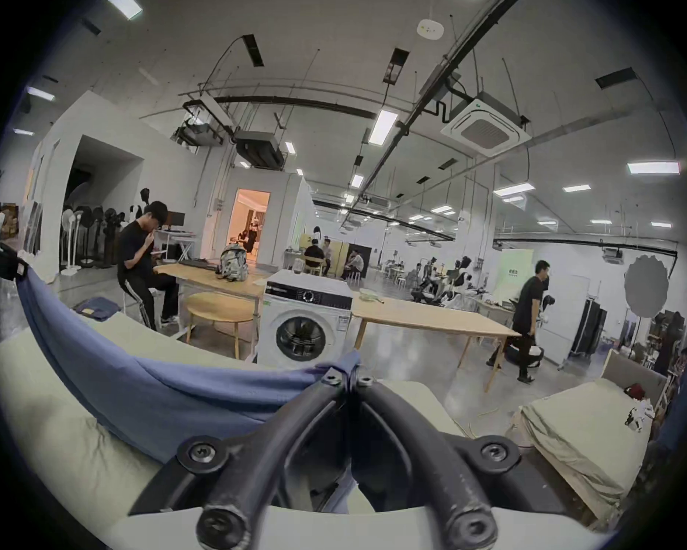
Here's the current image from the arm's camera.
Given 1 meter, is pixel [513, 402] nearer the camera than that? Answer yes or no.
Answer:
No
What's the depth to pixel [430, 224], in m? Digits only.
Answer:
7.61
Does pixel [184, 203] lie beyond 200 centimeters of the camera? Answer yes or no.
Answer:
Yes
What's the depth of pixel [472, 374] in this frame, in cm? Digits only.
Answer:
218
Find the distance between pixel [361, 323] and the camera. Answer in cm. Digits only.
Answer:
148
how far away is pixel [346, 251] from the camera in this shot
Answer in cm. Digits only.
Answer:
751
